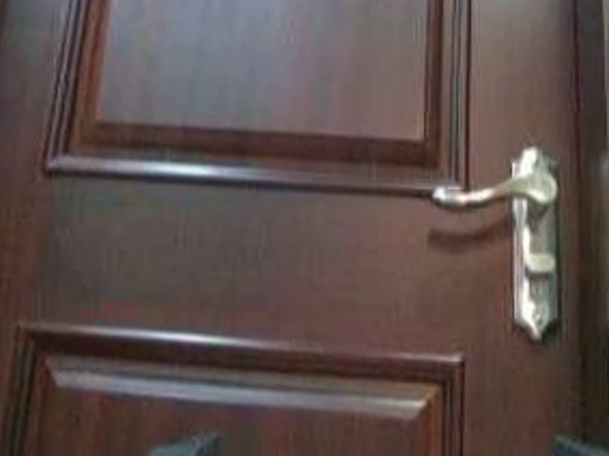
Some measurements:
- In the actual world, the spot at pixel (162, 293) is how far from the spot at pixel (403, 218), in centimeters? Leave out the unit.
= 25
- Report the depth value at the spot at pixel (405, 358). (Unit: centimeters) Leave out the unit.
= 68
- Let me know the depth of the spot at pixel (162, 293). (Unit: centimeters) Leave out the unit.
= 73
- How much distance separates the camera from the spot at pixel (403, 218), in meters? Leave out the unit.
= 0.72
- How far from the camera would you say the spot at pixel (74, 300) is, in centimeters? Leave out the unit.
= 74
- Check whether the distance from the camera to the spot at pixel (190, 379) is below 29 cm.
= no
